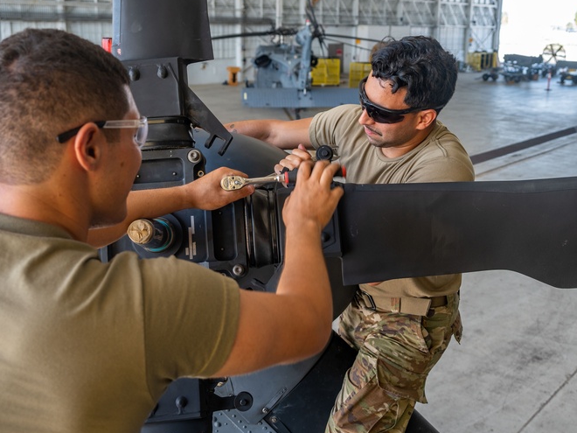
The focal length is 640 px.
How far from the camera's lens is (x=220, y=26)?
21.7 metres

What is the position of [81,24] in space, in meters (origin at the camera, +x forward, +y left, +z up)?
(18.61, 5.93, 5.52)

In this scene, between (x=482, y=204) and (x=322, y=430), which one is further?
(x=322, y=430)

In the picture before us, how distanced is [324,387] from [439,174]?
871mm

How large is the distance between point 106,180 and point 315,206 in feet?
1.57

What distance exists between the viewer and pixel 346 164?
257cm

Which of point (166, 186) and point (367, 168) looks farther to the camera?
point (367, 168)

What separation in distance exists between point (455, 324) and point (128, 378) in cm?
164

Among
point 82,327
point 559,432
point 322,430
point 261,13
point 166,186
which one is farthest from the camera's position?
point 261,13

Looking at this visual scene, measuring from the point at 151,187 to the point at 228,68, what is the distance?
20.6 meters

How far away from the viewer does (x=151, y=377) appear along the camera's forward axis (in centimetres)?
115

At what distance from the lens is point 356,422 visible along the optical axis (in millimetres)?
2116

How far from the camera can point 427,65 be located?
2155 mm

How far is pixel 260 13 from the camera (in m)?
22.7

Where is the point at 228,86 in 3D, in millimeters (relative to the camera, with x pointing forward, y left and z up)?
(21370, 1991, 4366)

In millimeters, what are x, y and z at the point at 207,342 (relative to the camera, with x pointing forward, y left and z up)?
(1150, 142, -223)

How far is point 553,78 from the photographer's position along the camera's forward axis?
2635 centimetres

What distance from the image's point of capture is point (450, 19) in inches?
1228

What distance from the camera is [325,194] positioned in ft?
5.02

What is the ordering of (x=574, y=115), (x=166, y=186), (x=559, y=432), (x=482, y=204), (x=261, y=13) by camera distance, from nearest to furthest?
(x=482, y=204), (x=166, y=186), (x=559, y=432), (x=574, y=115), (x=261, y=13)

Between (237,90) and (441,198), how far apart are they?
1891 centimetres

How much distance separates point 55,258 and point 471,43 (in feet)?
110

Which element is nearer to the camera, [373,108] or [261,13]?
[373,108]
